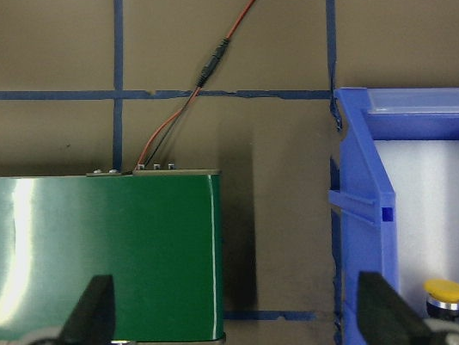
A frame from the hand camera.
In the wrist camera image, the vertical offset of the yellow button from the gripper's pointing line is 11.0 centimetres down.
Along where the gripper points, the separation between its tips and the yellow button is 20.5 centimetres.
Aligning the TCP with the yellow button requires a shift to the right.
